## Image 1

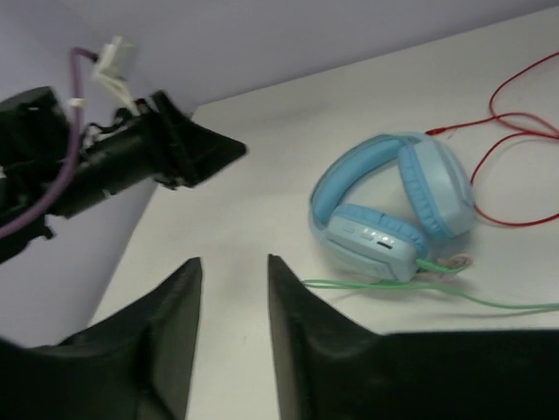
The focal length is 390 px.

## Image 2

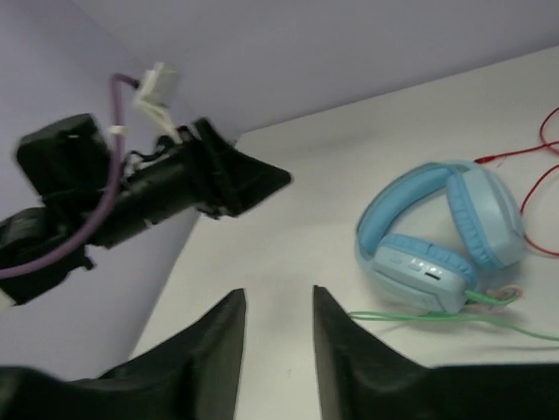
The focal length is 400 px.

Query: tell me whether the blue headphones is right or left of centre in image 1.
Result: right
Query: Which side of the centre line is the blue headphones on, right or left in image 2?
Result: right
